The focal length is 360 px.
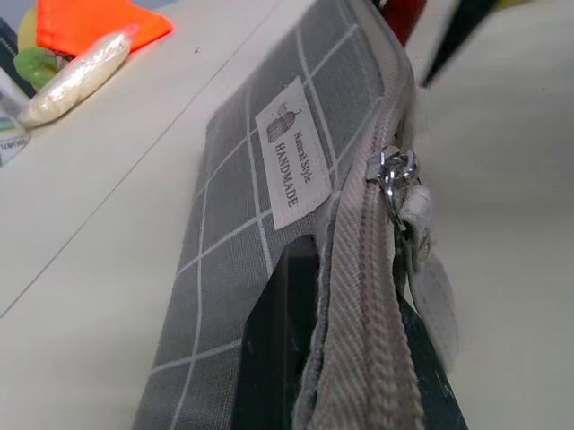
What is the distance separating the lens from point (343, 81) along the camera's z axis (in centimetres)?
12.1

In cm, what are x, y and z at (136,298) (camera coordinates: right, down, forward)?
(-6.6, 3.6, 15.6)

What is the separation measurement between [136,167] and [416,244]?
0.743 ft

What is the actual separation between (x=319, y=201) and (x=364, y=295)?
48 mm

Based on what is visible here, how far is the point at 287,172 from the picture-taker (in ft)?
0.410

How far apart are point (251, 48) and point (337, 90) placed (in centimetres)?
25.9

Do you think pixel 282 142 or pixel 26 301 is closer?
pixel 282 142

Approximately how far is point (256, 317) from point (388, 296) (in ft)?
0.085

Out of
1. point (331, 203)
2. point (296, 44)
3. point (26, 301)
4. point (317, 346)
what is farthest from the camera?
point (26, 301)

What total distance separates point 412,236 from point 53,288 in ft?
0.646

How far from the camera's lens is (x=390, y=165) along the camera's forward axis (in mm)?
77

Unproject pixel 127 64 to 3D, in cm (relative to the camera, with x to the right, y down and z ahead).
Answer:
(-21.5, -20.6, 47.5)

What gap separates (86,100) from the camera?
43.1 cm

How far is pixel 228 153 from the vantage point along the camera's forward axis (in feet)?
0.569

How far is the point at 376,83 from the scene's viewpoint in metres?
0.107

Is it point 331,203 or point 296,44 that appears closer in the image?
point 331,203

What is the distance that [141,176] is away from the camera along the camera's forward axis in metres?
0.244

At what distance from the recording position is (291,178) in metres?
0.121

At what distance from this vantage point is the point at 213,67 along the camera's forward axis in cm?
34.7

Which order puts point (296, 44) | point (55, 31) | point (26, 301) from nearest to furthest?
point (296, 44)
point (26, 301)
point (55, 31)

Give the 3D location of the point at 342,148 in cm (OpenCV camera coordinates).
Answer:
(1.6, -2.0, 10.5)

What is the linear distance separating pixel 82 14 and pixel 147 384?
56.6 centimetres

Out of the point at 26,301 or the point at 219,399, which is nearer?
the point at 219,399
